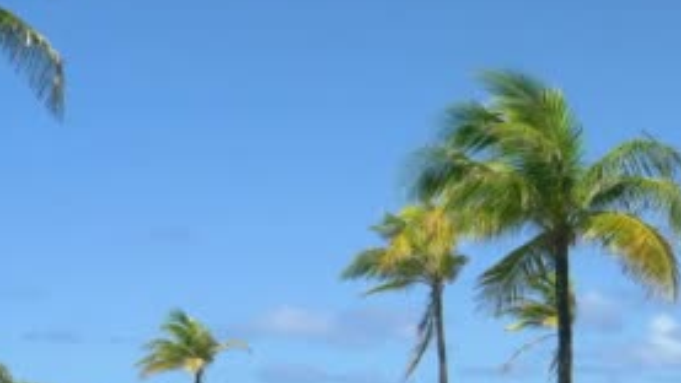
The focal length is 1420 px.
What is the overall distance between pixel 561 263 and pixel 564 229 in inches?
21.8

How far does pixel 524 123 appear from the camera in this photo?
75.4ft

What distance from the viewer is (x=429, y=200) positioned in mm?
23696

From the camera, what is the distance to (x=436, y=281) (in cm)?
4216

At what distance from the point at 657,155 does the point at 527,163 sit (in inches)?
91.0

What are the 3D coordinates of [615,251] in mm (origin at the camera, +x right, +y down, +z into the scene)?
(4323, 958, 22825)

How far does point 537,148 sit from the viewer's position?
887 inches

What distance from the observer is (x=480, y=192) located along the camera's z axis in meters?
22.6

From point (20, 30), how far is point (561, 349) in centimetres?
1000

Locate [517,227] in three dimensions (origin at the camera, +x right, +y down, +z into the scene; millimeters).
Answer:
(2859, 584, 23359)

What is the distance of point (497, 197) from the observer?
889 inches

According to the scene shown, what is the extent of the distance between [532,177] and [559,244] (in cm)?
132

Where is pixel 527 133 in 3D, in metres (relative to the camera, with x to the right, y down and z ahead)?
(2.88, -0.89, 22.34)

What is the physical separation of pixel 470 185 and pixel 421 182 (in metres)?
1.04

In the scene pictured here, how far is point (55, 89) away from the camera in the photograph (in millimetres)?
21308

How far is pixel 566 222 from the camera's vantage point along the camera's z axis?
23.1 metres

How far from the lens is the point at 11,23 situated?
830 inches
